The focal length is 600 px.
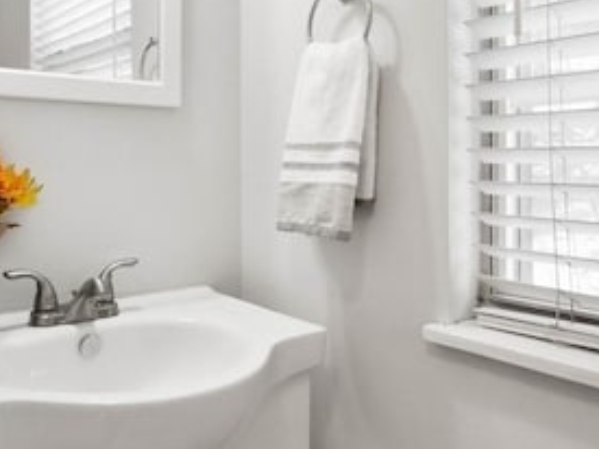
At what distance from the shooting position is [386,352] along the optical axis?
1137 mm

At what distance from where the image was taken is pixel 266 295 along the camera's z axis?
1.38 metres

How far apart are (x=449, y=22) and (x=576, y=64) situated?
0.66 feet

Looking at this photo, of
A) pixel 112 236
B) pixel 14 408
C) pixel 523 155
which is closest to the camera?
pixel 14 408

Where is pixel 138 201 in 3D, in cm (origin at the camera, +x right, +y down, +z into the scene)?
(-35, -5, 125)

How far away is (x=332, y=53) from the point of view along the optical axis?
1116mm

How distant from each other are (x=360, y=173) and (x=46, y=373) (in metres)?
0.65

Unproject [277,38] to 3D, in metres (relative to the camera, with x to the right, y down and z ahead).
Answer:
(-0.05, -0.42, 1.32)

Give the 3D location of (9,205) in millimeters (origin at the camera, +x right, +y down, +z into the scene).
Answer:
(-459, -30, 912)

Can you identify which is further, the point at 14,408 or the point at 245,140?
the point at 245,140

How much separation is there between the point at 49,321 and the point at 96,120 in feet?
1.33

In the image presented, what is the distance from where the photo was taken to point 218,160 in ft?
4.55

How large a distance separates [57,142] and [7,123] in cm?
10

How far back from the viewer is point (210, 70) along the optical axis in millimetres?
1364

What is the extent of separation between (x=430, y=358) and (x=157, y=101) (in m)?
0.74

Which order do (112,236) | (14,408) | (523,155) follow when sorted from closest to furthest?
(14,408) → (523,155) → (112,236)

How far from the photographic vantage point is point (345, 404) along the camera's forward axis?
4.02ft

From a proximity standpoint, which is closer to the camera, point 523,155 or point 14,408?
point 14,408

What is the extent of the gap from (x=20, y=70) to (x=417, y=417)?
95cm

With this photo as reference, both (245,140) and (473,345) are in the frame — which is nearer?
(473,345)

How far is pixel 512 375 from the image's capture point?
3.13 ft

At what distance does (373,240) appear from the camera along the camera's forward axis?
3.78ft

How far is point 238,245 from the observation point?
1439 mm
